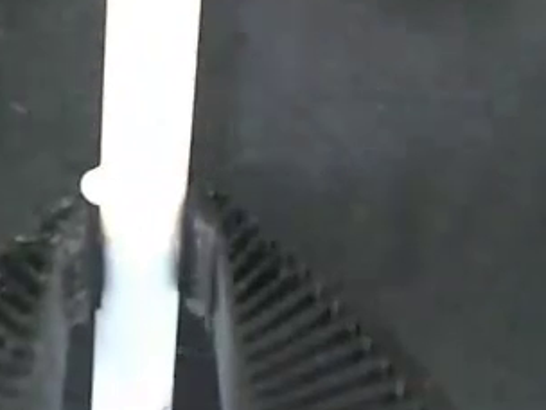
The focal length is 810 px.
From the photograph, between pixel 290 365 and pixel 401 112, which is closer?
pixel 290 365

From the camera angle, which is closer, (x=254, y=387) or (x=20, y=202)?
(x=254, y=387)

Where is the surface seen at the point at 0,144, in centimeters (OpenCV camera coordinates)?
(-4.7, -1.0, 13.6)

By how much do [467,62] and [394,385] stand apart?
0.219 feet

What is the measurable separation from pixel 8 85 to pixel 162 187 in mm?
32

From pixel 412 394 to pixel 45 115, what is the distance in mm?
76

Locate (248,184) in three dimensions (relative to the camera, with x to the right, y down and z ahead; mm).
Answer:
(-4, -4, 147)

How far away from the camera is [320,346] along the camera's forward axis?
10.2cm

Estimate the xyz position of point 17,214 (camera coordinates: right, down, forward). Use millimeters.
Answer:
(-45, 2, 141)

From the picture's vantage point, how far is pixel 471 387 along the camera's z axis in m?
0.17

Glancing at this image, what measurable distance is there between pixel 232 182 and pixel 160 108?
2.7 cm

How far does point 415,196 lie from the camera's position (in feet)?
0.49

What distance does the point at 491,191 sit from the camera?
0.15 m

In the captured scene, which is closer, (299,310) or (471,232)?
(299,310)

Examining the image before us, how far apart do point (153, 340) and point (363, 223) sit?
4.4 centimetres

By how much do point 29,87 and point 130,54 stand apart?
23mm

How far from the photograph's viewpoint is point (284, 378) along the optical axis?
0.317 feet

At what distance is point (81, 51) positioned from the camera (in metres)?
0.13

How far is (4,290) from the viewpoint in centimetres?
10.6

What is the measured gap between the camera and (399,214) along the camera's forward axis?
0.15 metres

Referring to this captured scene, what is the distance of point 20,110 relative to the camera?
0.13 m
